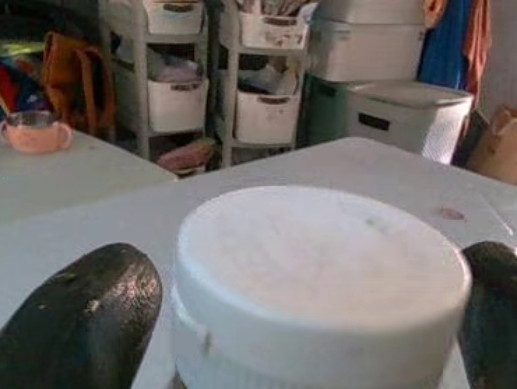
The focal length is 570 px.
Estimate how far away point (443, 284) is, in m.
0.069
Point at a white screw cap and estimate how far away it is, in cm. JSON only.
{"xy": [317, 305], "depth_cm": 6.2}
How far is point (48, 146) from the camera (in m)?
1.223
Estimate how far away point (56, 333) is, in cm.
6.7
